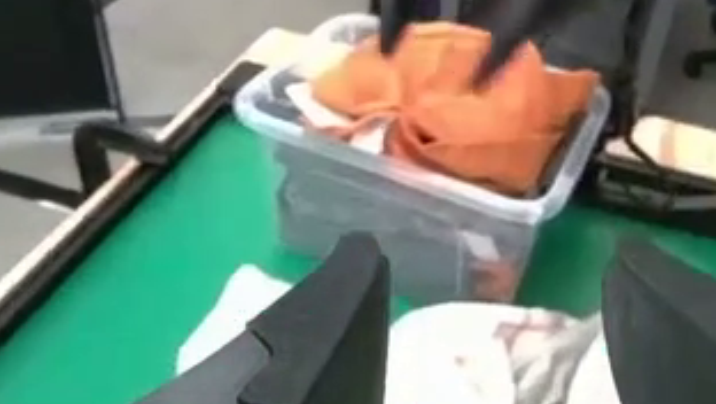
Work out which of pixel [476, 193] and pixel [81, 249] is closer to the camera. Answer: Pixel [476, 193]
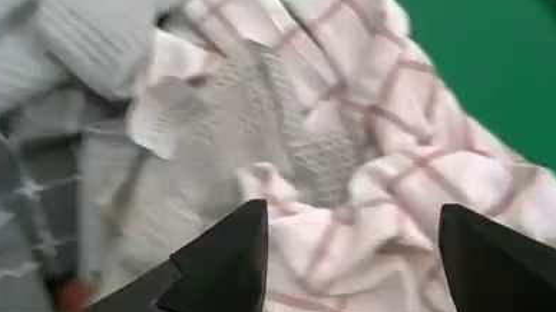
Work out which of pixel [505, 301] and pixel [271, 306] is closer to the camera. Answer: Pixel [505, 301]
